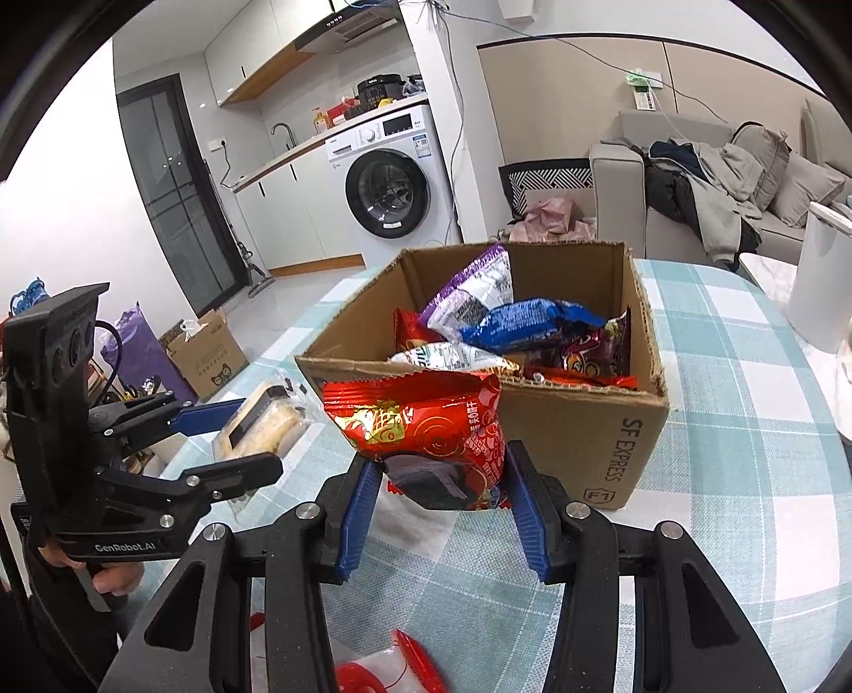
Q: Were the two exactly the same model, which would appear tinier in this gripper's view, the blue biscuit packet near (533, 323) or the red snack packet near (433, 432)?
A: the blue biscuit packet
Q: If a torch held at the camera lights two identical objects, which ends up lit more weakly, the red snack packet near (433, 432) or the blue biscuit packet near (533, 323)?
A: the blue biscuit packet
